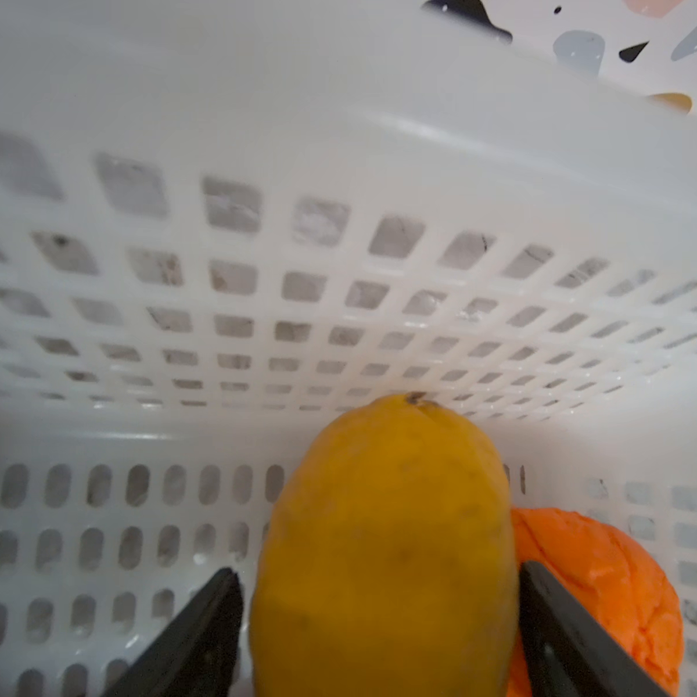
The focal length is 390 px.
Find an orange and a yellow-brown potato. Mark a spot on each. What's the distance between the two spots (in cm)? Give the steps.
Orange: pixel (604, 579), depth ≈ 9.4 cm
Yellow-brown potato: pixel (381, 555), depth ≈ 7.1 cm
Offset across the image ≈ 5.7 cm
Depth offset = 9.4 - 7.1 = 2.3 cm
Distance = √(offset across the image² + depth offset²) = √(5.7² + 2.3²) = 6.1 cm
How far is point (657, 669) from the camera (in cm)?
9.7
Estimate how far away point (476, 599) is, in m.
0.071
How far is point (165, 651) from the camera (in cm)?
6.8
